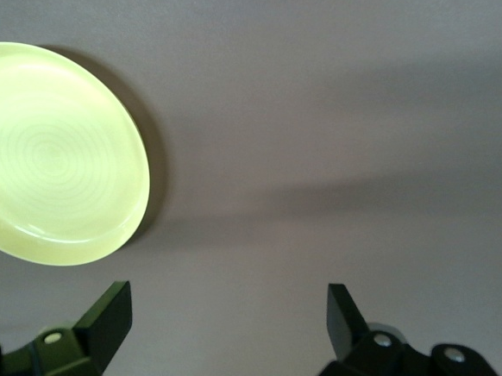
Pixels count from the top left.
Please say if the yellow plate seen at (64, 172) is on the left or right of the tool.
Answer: Left, no doubt.
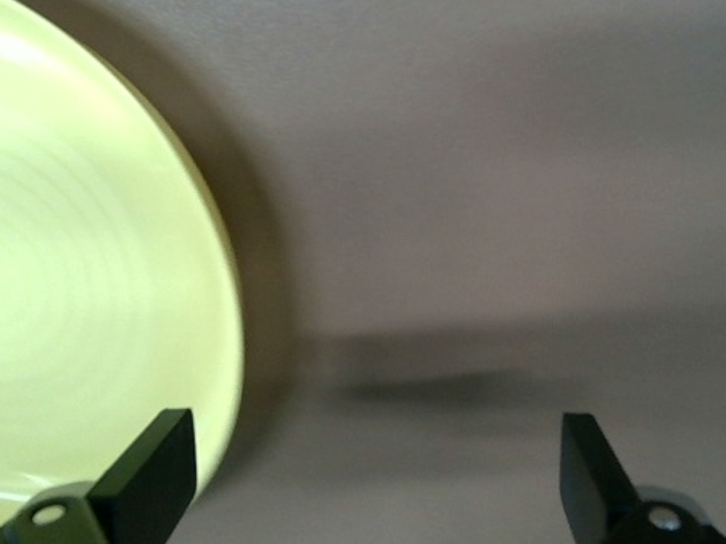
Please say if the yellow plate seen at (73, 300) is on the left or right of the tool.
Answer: Left, no doubt.
